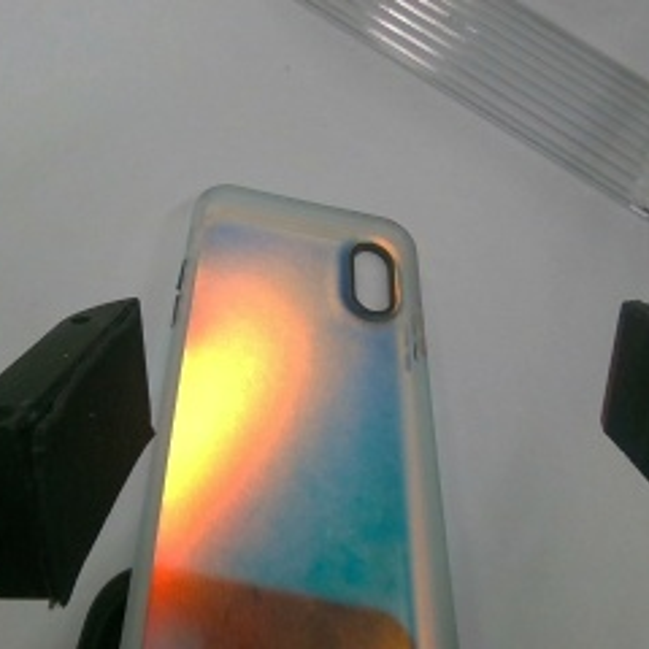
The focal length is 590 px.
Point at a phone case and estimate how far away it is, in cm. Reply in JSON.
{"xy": [296, 447], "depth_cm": 16.5}
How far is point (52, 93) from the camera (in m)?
0.203
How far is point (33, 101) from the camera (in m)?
0.199
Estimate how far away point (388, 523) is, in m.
0.161
